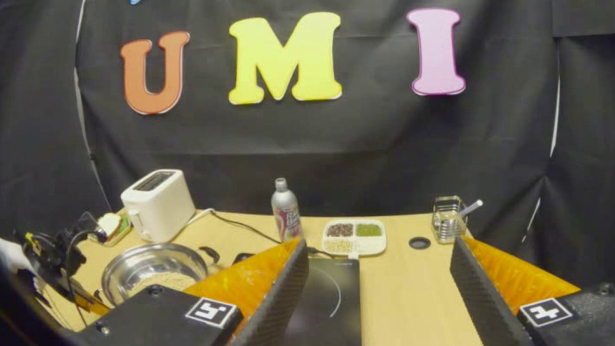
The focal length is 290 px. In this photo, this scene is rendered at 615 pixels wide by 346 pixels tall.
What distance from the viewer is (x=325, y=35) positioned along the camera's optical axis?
29.15 inches

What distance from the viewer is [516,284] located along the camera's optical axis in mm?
83

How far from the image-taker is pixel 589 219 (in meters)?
0.50

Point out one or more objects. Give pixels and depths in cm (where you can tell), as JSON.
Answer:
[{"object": "cooktop", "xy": [327, 322], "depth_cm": 40.7}, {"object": "pot", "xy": [155, 269]}]

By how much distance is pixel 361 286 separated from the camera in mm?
530

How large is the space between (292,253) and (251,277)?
35mm

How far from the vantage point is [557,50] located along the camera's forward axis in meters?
0.55

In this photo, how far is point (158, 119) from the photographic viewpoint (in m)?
0.90

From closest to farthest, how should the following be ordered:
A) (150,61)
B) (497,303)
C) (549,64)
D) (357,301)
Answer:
(497,303)
(357,301)
(549,64)
(150,61)

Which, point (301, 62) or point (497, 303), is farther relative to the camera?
point (301, 62)

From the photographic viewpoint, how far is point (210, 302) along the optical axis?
8.7 cm

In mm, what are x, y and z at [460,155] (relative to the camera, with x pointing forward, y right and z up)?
(781, 472, 53)

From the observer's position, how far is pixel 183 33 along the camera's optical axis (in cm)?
77.9

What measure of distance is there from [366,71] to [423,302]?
2.271 ft

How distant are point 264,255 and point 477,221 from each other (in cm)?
95.3

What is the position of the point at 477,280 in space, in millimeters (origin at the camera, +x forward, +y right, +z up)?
(96, 68, -56)

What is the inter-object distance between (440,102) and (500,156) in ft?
0.96

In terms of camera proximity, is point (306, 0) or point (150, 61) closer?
point (306, 0)
